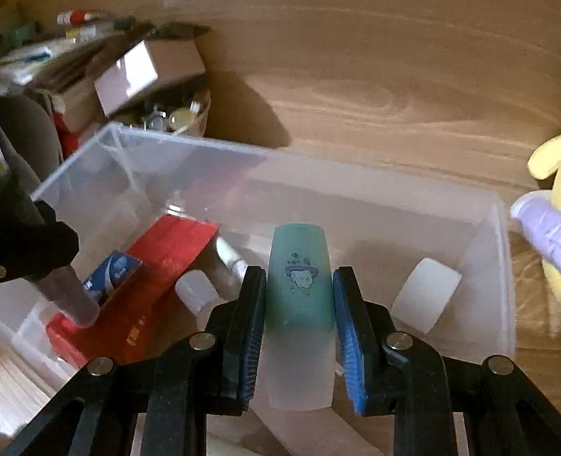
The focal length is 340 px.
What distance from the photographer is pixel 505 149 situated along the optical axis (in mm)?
229

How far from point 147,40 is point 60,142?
5.30 inches

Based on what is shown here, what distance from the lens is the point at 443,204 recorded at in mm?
161

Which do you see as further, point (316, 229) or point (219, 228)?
point (219, 228)

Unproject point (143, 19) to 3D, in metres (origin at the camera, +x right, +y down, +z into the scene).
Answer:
(-0.137, -0.198, 0.259)

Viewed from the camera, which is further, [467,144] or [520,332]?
[467,144]

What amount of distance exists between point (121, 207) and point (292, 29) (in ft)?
0.632

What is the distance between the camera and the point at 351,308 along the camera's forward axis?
94 mm

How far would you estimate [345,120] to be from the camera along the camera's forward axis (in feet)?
0.892

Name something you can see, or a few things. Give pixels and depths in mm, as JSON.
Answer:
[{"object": "white jar", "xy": [427, 294], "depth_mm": 158}, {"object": "red box", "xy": [172, 259], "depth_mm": 205}, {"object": "bottle", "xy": [68, 297], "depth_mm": 131}]

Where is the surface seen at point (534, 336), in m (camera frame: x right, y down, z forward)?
(0.160, 0.075, 0.162)

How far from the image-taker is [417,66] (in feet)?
0.705

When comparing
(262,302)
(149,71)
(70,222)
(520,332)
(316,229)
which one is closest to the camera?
(262,302)

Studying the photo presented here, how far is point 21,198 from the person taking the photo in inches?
4.01

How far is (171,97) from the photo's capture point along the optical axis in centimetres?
26.3

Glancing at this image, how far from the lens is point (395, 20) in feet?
0.643

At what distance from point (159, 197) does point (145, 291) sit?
0.298 feet

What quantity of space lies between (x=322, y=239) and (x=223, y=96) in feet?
0.713
